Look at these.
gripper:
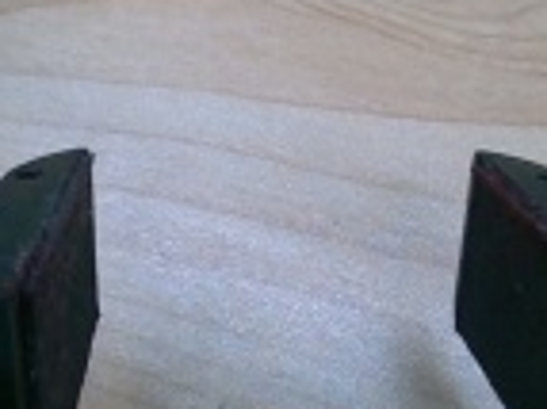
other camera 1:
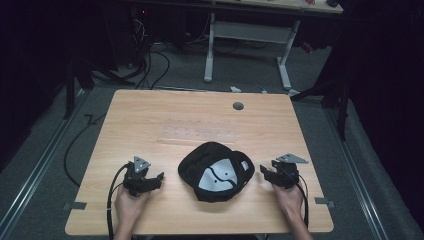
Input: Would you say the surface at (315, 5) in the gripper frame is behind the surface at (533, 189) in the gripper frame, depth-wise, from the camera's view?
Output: yes
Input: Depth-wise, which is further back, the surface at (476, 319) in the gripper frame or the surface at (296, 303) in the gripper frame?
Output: It would be the surface at (296, 303) in the gripper frame.
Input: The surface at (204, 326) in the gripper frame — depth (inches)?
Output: The surface at (204, 326) in the gripper frame sits about 5 inches away.
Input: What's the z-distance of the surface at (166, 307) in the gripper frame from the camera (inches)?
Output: Around 5 inches.
